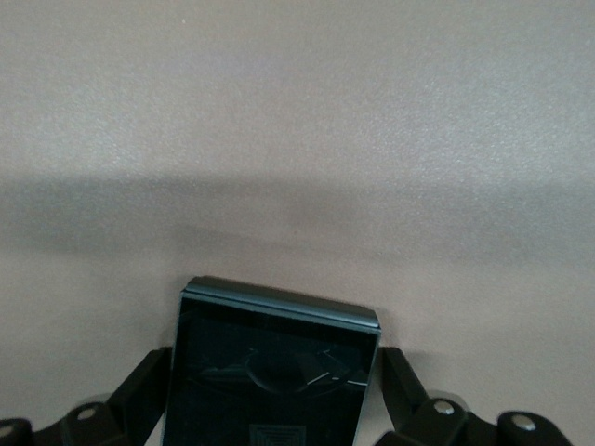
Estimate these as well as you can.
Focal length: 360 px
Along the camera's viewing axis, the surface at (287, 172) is 13 centimetres out.
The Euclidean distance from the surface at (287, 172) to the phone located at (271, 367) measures 7 centimetres.
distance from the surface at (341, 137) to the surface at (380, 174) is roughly 2 centimetres
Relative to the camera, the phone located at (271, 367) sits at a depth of 13 centimetres.
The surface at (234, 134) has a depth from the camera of 13 centimetres.
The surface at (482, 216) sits 13 centimetres from the camera.
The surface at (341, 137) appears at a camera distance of 13 centimetres.
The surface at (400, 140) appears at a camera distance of 13 centimetres.
